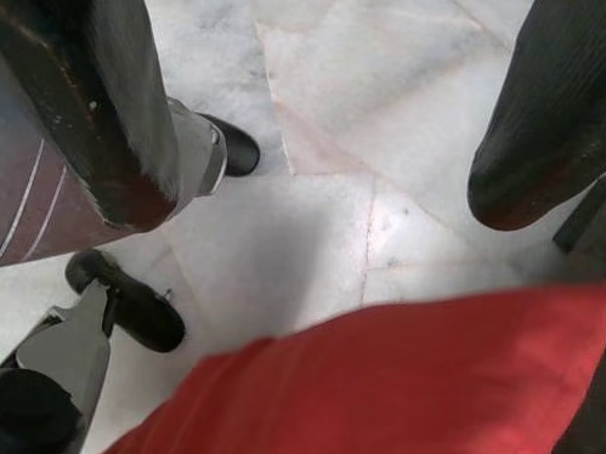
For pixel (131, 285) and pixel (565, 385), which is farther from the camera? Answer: The more distant is pixel (131, 285).
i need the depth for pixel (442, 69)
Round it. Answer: The camera is 66 cm from pixel (442, 69).
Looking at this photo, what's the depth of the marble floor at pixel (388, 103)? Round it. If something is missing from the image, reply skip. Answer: The depth is 66 cm.
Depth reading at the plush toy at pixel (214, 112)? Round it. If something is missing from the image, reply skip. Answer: skip
